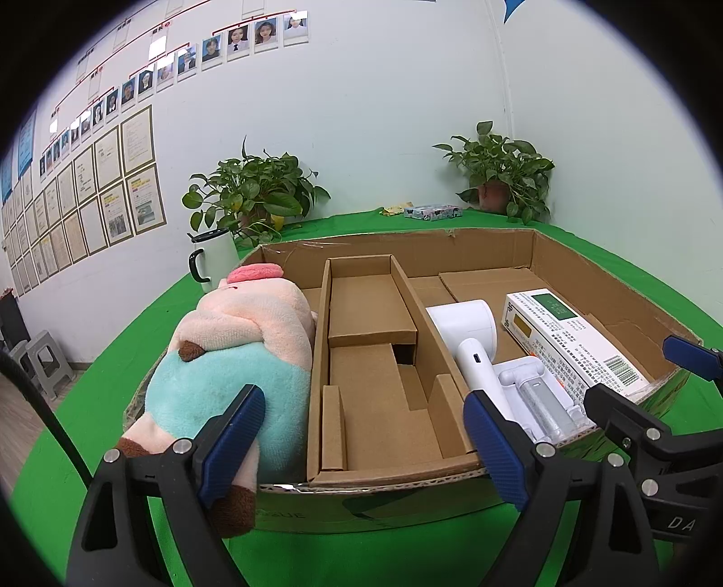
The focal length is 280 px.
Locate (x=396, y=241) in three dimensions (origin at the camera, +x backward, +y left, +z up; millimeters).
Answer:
(-391, -46, 103)

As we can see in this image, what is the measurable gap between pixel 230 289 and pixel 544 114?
1.15 metres

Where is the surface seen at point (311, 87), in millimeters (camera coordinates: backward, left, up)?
(-827, 209, 906)

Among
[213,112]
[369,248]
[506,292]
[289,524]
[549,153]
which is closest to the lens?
[289,524]

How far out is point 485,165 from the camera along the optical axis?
0.82 m

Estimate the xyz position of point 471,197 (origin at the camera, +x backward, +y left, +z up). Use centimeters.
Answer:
(-106.9, -46.3, 50.3)

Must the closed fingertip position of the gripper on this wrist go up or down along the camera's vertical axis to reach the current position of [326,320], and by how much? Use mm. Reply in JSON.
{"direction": "up", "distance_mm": 29}

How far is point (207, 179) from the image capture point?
795mm

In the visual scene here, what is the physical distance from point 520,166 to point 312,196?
0.79 m

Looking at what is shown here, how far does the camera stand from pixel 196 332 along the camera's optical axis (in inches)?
5.13

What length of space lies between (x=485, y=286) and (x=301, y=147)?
3.135ft

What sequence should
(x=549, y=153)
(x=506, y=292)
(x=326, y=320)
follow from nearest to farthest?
(x=326, y=320) < (x=506, y=292) < (x=549, y=153)

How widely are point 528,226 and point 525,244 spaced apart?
1.706 ft

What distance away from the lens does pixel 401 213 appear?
0.99 meters

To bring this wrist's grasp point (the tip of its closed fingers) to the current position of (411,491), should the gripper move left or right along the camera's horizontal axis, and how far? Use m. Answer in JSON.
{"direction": "right", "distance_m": 0.019}

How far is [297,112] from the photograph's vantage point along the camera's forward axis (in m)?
0.88

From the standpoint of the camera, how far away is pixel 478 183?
0.90 metres

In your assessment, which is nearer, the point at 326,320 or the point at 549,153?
the point at 326,320

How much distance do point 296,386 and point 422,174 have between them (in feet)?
3.69

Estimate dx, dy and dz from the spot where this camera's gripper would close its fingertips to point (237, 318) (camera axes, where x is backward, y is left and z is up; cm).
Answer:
(-1.2, 6.9, 3.2)

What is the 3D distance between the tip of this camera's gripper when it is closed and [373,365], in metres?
0.06

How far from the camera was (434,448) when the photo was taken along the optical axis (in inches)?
5.09

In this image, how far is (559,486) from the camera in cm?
4.8

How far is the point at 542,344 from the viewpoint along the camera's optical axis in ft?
0.68

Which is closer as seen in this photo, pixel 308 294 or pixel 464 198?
pixel 308 294

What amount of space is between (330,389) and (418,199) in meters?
1.11
